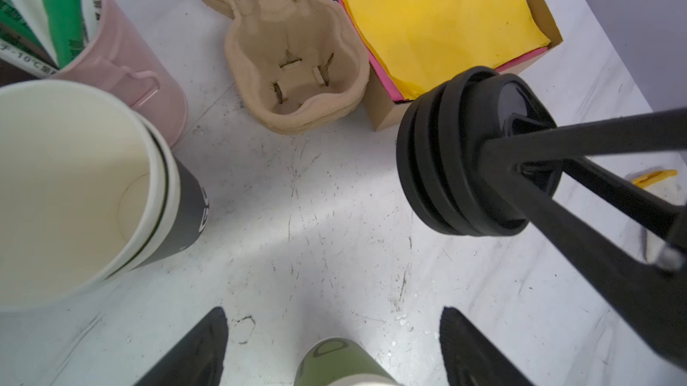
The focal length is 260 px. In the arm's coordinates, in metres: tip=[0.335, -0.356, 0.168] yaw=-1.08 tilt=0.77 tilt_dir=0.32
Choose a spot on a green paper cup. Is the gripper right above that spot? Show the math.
Green paper cup: pixel (342, 380)
Going straight down, the gripper lands at: (311, 284)
Error right in the picture ≈ 0.010 m
Error up in the picture ≈ -0.036 m
Picture right, in the arm's axes = (cos(yaw), sin(yaw)) = (cos(-1.08), sin(-1.08)) = (0.471, -0.882)
Picture up, in the arm's axes = (-sin(yaw), cos(yaw)) = (0.882, 0.471)
Move = error right · picture right + error up · picture up = 0.010 · (0.471, -0.882) + (-0.036) · (0.882, 0.471) = (-0.027, -0.026) m
Target = tip + move = (0.335, -0.356) + (-0.027, -0.026) = (0.308, -0.382) m
Length of the move = √((-0.027)² + (-0.026)²) = 0.037 m
Lined up (within 0.02 m)? 0.037 ≥ 0.02, so no
